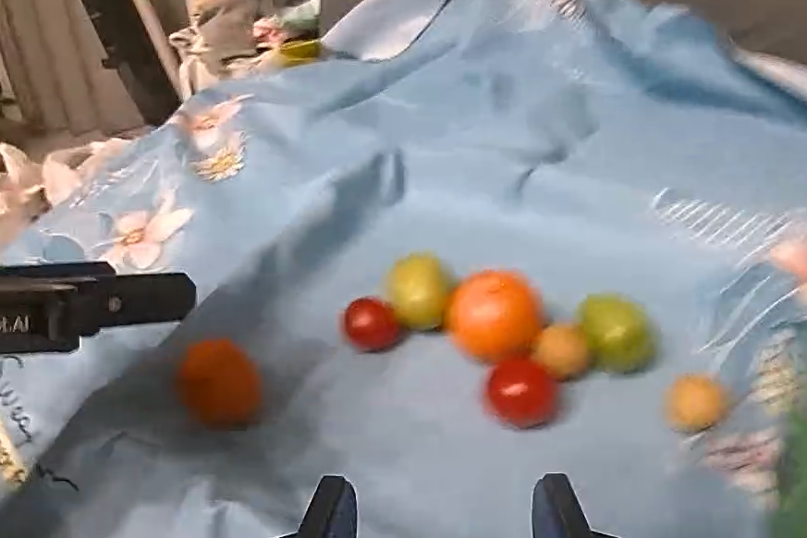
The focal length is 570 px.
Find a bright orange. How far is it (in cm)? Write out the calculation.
Pixel: (492, 322)
Opposite edges: (446, 317), (543, 317)
Size in the image = 543 − 446 = 97 px
Real size ≈ 4.6 cm
Depth = focal length × real size / size in the image = 570 × 4.6 / 97 = 27.0 cm
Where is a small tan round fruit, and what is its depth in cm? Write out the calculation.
Pixel: (558, 350)
Opposite edges: (543, 330), (585, 372)
Size in the image = √((585 − 543)² + (372 − 330)²) = 59 px
Real size ≈ 2.8 cm
Depth = focal length × real size / size in the image = 570 × 2.8 / 59 = 27.1 cm
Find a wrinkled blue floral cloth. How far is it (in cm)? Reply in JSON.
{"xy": [518, 167], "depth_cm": 36.1}
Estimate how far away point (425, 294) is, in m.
0.286
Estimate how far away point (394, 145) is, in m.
0.390
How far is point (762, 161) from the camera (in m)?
0.425
